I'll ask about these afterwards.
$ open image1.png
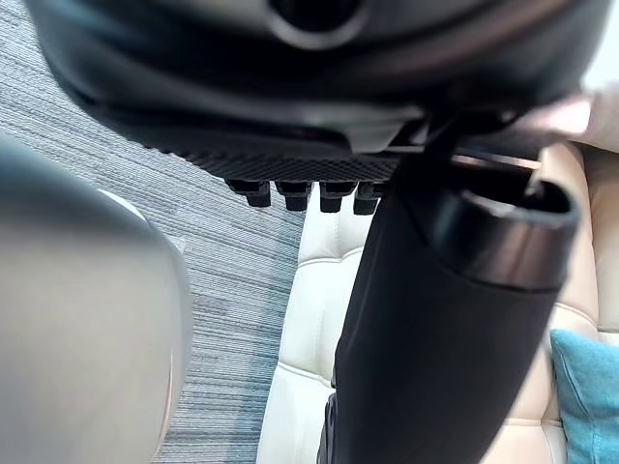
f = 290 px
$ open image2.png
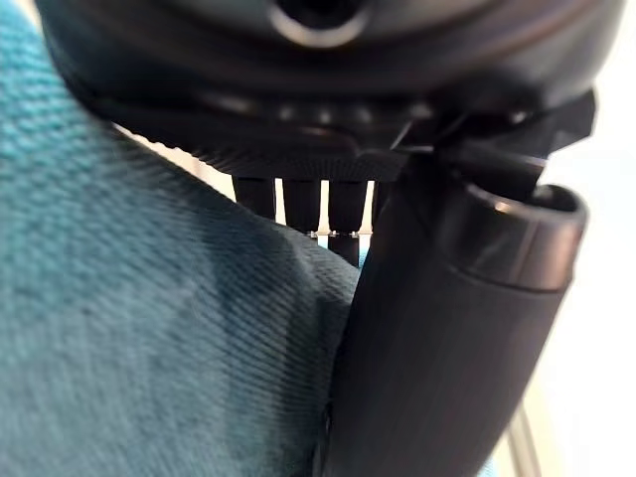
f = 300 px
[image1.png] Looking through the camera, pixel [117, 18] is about 3.9 cm away.
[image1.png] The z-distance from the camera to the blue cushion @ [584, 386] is 41.2 cm.
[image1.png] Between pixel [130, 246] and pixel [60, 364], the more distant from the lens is pixel [130, 246].
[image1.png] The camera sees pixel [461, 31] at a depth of 3.9 cm.
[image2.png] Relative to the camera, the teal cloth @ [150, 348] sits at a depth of 6.2 cm.
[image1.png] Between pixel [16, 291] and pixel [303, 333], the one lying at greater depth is pixel [303, 333].
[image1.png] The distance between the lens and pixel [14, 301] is 10.7 cm.
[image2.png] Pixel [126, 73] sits 4.5 cm from the camera.
